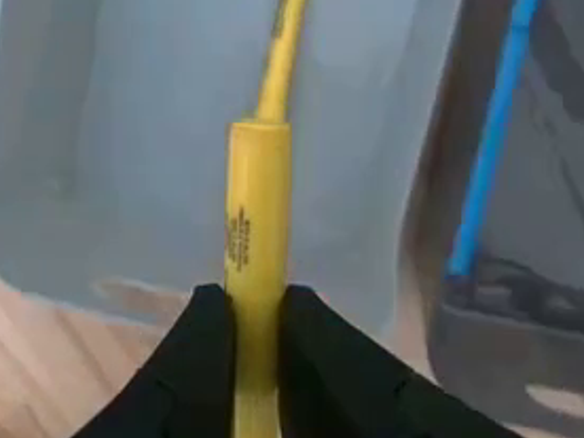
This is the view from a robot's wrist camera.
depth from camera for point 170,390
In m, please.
0.070m.
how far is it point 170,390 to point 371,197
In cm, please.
21.9cm.
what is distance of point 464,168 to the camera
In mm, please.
281mm.
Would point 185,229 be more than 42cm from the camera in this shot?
No.
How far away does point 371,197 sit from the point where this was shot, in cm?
28.3cm.
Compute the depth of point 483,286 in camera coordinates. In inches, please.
11.5in.
